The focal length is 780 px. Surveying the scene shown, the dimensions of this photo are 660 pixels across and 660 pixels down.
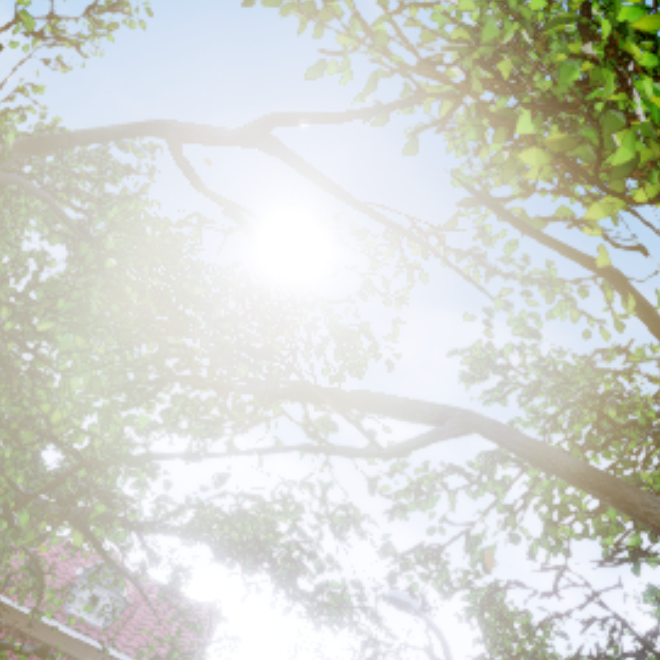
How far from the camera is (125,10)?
11951 millimetres

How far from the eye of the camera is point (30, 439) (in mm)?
5417

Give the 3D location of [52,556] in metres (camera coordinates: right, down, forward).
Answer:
(-12.41, 9.93, 33.81)

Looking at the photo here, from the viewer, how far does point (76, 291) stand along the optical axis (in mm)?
4671

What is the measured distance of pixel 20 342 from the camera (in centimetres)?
799

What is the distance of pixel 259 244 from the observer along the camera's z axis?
26.0 ft

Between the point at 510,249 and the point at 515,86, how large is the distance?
4.57 meters

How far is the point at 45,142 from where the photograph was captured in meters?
8.17

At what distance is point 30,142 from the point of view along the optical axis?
8.18 metres

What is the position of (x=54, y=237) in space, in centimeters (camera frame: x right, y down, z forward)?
(-196, -66, 533)

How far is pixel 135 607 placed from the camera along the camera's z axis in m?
32.6

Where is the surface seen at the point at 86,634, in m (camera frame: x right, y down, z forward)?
(-9.55, 11.70, 29.78)

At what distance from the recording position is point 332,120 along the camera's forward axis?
7573 millimetres

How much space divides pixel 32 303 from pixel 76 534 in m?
3.22
